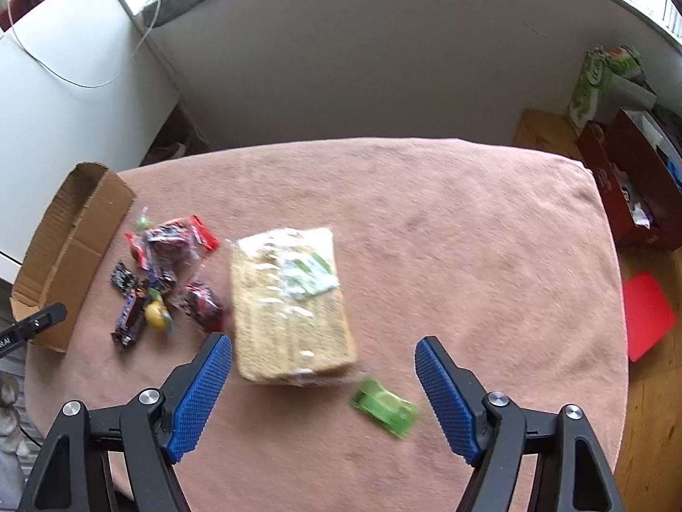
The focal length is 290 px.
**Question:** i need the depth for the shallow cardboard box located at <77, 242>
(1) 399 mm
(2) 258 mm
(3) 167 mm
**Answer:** 2

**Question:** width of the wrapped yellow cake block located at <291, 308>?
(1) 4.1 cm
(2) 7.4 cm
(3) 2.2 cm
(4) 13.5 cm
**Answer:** 2

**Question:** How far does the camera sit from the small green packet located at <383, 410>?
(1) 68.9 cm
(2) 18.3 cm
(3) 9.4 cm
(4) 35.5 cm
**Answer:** 2

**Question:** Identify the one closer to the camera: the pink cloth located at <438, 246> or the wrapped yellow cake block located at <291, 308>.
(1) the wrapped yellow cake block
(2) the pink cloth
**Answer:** 1

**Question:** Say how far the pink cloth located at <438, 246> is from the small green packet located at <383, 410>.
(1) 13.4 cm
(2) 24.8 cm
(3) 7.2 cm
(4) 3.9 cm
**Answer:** 1

